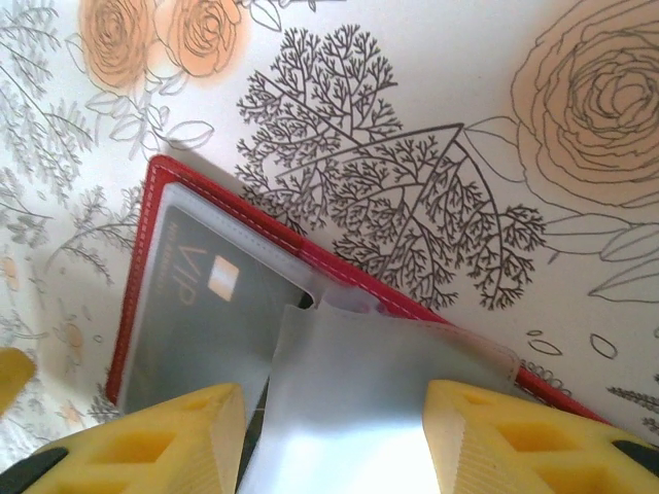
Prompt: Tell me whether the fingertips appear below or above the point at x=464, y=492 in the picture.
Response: Above

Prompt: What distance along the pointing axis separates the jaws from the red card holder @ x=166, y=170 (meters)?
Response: Roughly 0.051 m

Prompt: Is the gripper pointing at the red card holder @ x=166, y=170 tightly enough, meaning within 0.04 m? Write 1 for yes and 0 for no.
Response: 0

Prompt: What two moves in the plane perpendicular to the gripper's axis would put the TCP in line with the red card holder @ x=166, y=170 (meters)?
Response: Left 0.051 m, then up 0.041 m

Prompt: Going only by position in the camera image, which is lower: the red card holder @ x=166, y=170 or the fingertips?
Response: The fingertips

